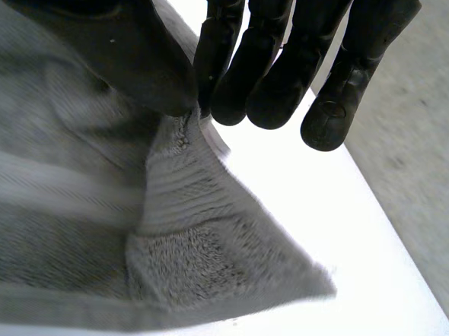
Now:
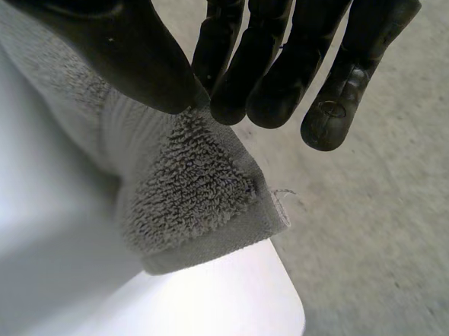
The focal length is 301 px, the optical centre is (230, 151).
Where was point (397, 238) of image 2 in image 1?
out of view
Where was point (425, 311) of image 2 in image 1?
out of view
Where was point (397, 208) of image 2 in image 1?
out of view
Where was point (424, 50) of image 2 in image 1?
out of view
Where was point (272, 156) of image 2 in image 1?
[435, 191]
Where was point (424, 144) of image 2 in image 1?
out of view
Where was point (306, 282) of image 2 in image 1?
out of view
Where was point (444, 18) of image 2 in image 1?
out of view
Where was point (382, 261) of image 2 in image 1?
out of view
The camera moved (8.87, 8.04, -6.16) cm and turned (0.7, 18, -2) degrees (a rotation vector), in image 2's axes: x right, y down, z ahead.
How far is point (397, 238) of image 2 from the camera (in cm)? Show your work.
In image 1: out of view, so can't triangulate
Depth by eye ≈ 60.4 cm
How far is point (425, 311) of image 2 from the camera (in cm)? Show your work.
In image 1: out of view, so can't triangulate
Depth by eye ≈ 59.3 cm
